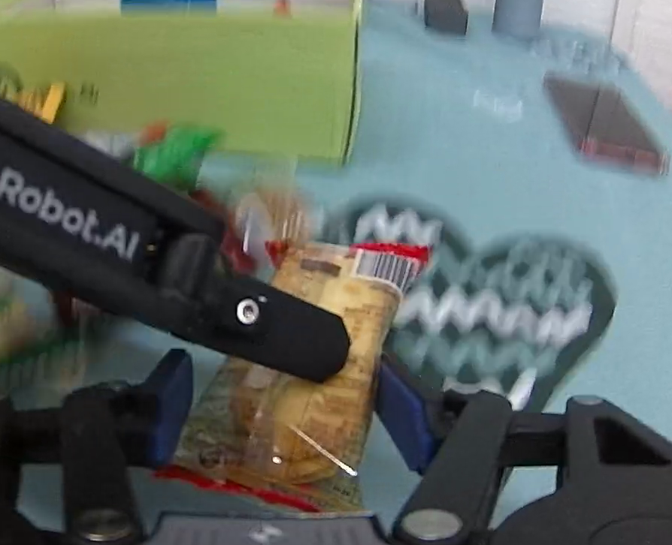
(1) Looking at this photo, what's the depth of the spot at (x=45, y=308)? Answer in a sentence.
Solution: The depth of the spot at (x=45, y=308) is 8.4 inches.
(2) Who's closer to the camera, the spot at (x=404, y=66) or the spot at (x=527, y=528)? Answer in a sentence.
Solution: For the spot at (x=404, y=66) versus the spot at (x=527, y=528), closer to the camera is the spot at (x=527, y=528).
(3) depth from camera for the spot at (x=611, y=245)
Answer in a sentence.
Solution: In this image, the depth of the spot at (x=611, y=245) is roughly 11.3 inches.
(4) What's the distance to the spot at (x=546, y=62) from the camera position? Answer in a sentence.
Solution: The camera is separated from the spot at (x=546, y=62) by 21.2 inches.
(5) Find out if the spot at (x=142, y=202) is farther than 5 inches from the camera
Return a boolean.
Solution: False
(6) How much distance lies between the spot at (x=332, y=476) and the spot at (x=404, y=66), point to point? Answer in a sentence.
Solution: The straight-line distance between the spot at (x=332, y=476) and the spot at (x=404, y=66) is 17.2 inches.
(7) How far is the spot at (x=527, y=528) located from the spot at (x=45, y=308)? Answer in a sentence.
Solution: Measured point to point, the spot at (x=527, y=528) and the spot at (x=45, y=308) are 8.4 inches apart.
